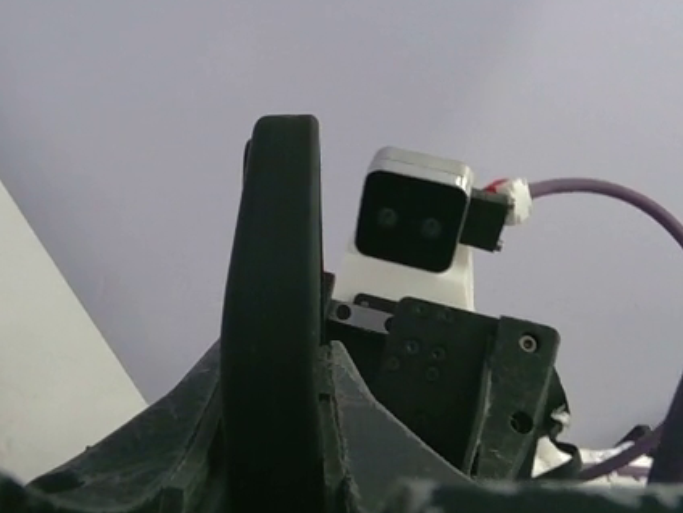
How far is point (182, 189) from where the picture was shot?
30.38 inches

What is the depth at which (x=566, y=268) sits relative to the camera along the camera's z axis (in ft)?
2.65

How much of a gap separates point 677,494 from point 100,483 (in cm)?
5.8

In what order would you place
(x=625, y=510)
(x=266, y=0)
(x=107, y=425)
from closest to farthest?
(x=625, y=510), (x=107, y=425), (x=266, y=0)

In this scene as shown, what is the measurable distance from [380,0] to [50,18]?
35.5cm

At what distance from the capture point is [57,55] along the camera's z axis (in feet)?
2.45

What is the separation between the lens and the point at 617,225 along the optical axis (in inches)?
31.54

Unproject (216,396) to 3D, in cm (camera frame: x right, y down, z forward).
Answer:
(-1.9, 2.1, 10.5)

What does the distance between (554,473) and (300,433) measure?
16.02 inches

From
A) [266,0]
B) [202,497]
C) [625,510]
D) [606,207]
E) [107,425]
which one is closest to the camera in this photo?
[625,510]

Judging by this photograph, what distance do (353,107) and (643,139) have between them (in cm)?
32.0

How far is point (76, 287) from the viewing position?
784 mm

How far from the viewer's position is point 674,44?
2.506 feet

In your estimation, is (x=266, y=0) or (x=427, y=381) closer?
(x=427, y=381)

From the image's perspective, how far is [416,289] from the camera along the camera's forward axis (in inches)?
11.39

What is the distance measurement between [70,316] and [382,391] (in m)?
0.53

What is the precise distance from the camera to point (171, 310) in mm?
792

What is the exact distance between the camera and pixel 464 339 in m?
0.26

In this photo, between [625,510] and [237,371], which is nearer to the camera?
[625,510]

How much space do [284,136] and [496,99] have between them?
69.6 centimetres

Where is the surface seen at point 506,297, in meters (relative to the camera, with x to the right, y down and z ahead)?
(0.189, 0.048, 0.811)

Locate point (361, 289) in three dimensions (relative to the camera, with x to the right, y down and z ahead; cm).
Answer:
(0.8, 1.4, 29.0)

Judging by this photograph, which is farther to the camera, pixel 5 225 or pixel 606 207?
pixel 606 207
